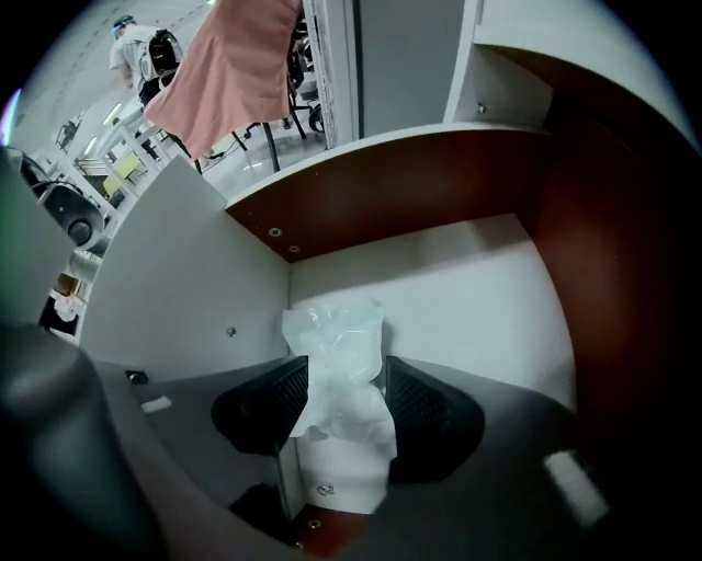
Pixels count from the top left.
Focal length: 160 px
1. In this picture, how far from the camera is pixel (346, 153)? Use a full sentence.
The depth at pixel (346, 153) is 3.5 inches.
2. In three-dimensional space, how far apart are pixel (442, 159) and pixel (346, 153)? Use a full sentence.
Pixel (346, 153) lies at a distance from pixel (442, 159) of about 2.7 inches.
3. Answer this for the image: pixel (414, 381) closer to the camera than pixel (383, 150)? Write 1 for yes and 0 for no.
1
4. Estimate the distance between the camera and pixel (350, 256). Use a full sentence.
In this image, the depth of pixel (350, 256) is roughly 6.9 inches.
